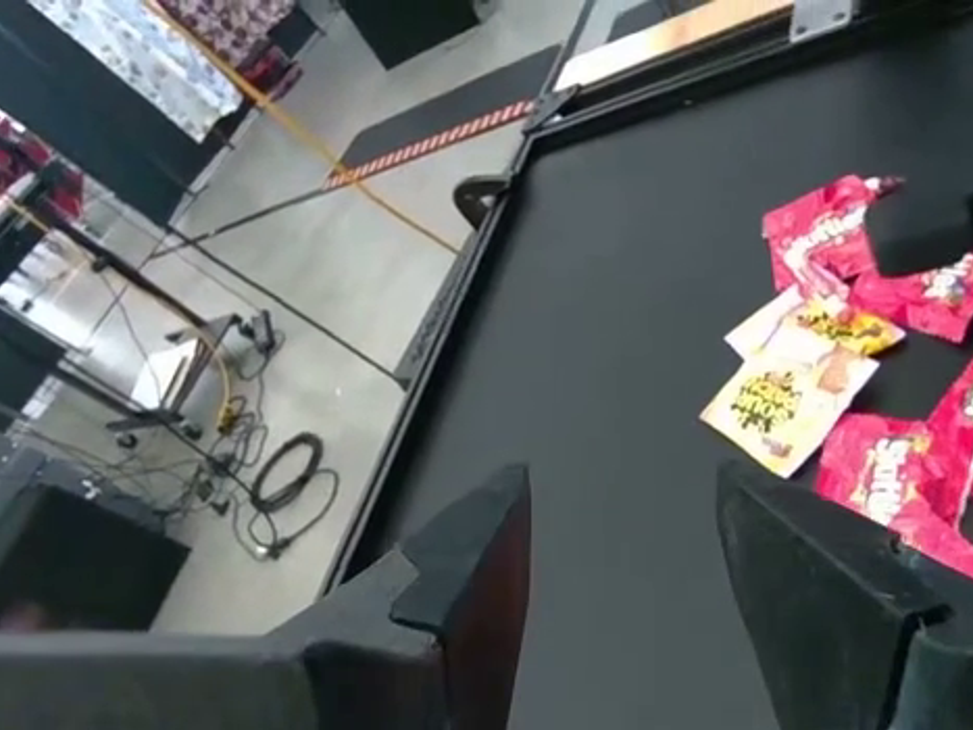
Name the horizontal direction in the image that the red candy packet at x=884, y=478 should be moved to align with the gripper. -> left
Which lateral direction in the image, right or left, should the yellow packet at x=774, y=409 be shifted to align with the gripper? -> left
